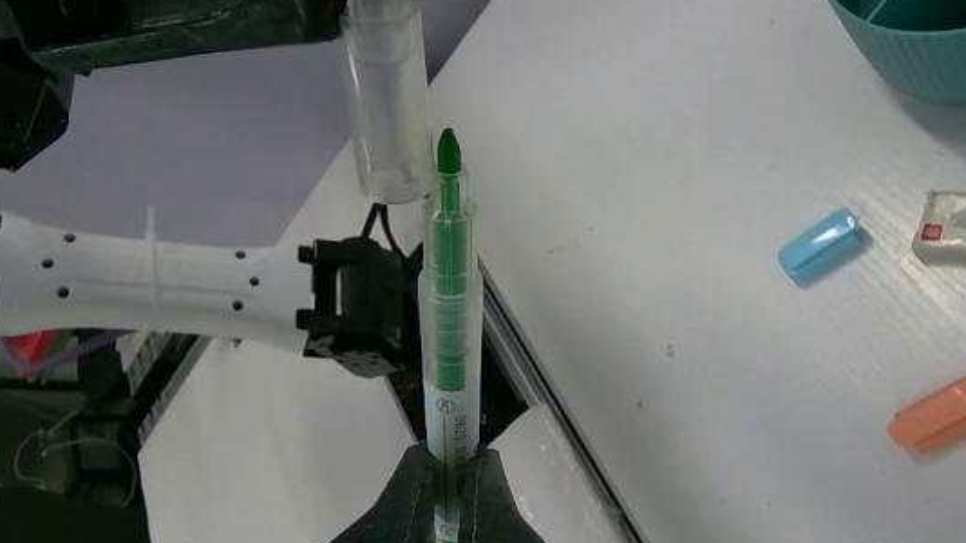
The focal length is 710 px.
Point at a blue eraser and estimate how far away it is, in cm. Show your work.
Pixel: (831, 241)
Endpoints: (810, 228), (835, 266)
Span in the image = sqrt((835 - 810)^2 + (266 - 228)^2) = 45 px
Physical span: about 2.6 cm
Depth = focal length * physical span / span in the image = 710 * 2.6 / 45 = 41.0 cm
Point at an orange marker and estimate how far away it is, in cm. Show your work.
Pixel: (963, 406)
Endpoints: (932, 394), (956, 443)
Span in the image = sqrt((956 - 932)^2 + (443 - 394)^2) = 55 px
Physical span: about 2.6 cm
Depth = focal length * physical span / span in the image = 710 * 2.6 / 55 = 33.6 cm
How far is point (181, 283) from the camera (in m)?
0.443
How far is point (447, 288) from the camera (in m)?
0.108
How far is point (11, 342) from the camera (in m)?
1.328
